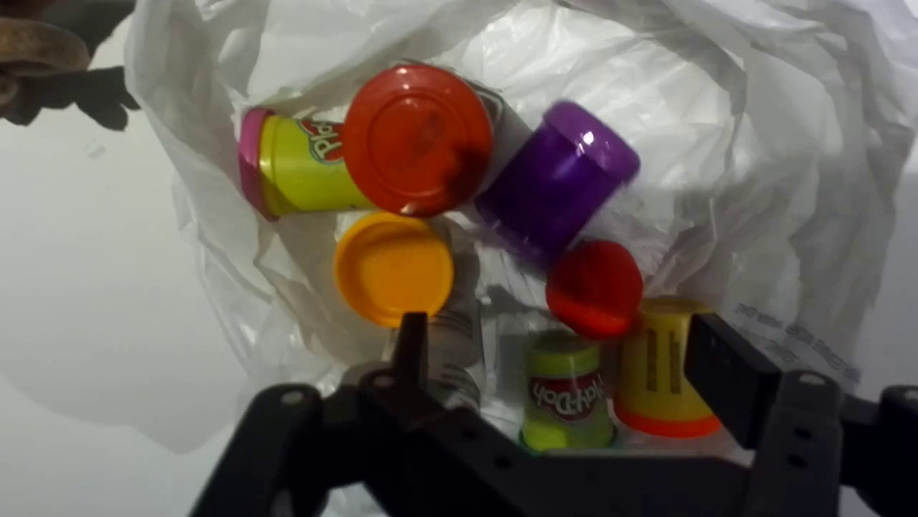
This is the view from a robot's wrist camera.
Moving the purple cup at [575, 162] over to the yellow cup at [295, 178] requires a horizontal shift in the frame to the left.
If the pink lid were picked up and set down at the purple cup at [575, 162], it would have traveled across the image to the right.
